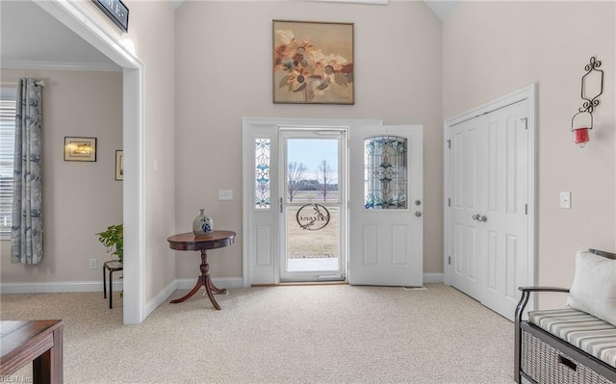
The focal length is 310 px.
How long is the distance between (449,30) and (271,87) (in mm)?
2355

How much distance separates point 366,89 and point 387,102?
0.32 metres

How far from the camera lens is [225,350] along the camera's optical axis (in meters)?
2.34

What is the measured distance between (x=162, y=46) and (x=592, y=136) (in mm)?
3977

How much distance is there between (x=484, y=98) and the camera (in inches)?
128

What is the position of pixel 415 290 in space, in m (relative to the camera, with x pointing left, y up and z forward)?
(-1.30, -1.19, 3.74)

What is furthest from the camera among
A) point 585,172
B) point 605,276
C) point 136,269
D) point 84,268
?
point 84,268

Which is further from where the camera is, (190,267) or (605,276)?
(190,267)

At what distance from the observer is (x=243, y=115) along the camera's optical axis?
3896 millimetres

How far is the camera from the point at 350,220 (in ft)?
12.9

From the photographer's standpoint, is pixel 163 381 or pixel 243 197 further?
pixel 243 197

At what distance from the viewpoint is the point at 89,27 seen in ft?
6.92

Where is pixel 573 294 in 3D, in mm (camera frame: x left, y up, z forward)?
(-1636, -629, 1910)

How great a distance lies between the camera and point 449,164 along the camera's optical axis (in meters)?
3.91

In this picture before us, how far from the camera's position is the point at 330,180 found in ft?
13.9

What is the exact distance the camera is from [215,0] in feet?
12.6

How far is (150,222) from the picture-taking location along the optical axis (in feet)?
10.1

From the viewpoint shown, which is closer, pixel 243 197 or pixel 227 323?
pixel 227 323

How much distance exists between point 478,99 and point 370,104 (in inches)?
49.2

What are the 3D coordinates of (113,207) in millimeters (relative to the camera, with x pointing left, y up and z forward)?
(2367, -187, 3760)

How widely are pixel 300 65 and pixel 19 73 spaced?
130 inches

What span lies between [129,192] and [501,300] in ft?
11.9

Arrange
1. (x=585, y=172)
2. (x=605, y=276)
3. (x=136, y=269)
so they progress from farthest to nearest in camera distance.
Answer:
(x=136, y=269) → (x=585, y=172) → (x=605, y=276)
